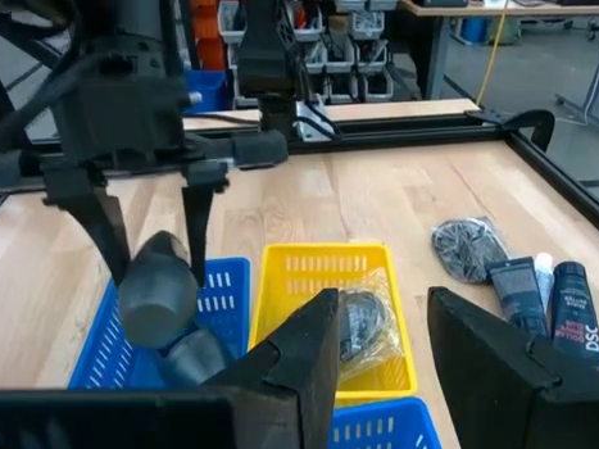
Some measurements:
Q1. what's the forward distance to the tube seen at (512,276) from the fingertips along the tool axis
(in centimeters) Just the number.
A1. 26.1

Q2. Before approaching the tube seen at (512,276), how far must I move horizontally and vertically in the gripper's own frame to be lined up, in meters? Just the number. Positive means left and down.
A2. [-0.152, 0.122]

